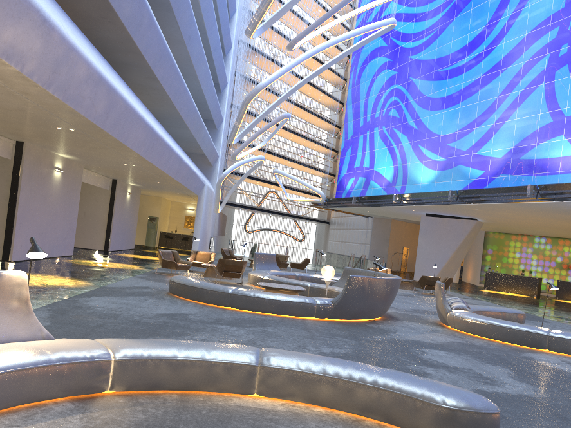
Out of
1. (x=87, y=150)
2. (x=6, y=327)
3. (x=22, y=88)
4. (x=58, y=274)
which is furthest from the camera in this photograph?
(x=87, y=150)

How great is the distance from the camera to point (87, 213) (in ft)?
88.0

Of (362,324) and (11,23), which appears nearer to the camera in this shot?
(11,23)

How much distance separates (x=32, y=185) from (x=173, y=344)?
1337cm

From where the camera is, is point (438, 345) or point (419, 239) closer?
point (438, 345)

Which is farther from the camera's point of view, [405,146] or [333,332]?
[405,146]

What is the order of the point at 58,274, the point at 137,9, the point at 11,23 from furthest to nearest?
the point at 58,274
the point at 137,9
the point at 11,23

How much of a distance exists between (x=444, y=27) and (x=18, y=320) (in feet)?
103

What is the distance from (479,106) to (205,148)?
14.8 m

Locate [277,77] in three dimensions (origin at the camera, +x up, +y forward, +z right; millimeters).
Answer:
(5843, 24690, -362)

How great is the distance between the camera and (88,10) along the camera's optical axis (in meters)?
14.6

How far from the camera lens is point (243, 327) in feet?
31.2

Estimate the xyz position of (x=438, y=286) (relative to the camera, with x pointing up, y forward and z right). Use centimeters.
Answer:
(-166, 1313, 352)

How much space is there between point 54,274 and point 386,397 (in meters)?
11.4

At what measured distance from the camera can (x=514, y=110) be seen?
25903mm

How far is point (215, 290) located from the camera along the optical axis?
1162cm

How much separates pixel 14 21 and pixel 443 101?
26.9 m

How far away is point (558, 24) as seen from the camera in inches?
950

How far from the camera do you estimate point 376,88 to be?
3873 centimetres

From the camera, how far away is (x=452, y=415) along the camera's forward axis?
182 inches

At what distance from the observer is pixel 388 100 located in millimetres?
36905

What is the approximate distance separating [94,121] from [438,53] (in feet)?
82.0

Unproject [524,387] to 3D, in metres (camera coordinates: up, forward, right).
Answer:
(-2.26, 7.39, 3.11)
